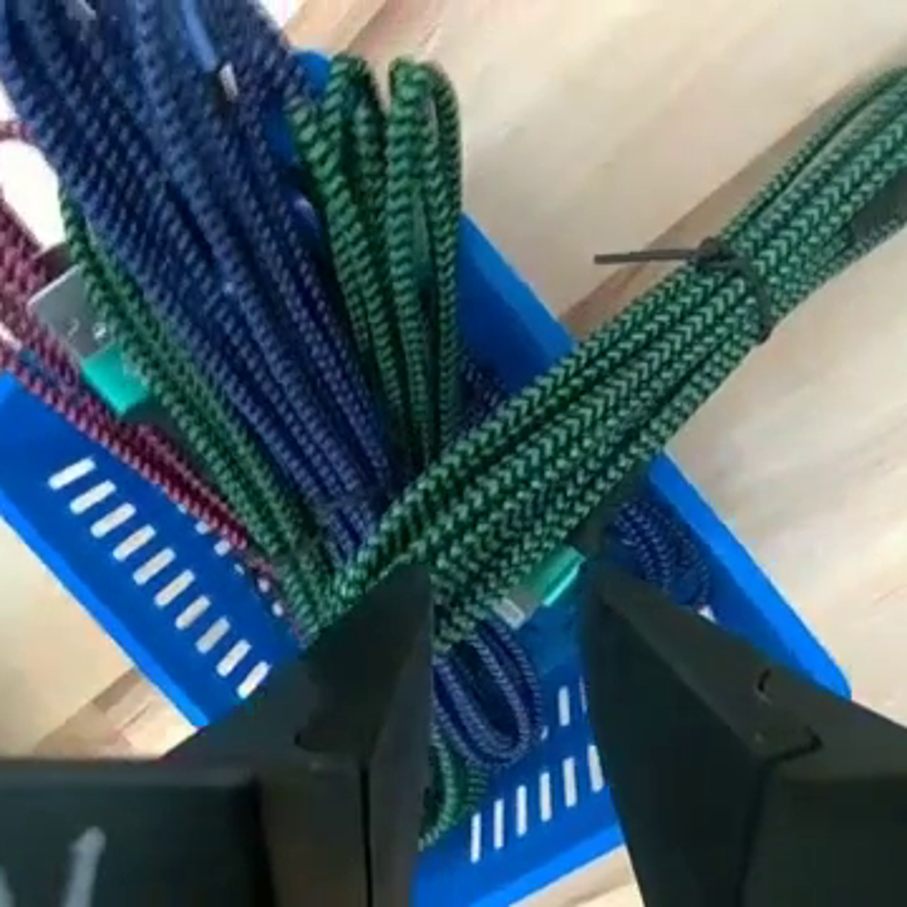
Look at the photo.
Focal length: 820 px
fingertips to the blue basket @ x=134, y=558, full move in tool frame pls left 3.1 in; down 1.2 in; forward 2.9 in
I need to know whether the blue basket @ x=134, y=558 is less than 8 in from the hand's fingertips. yes
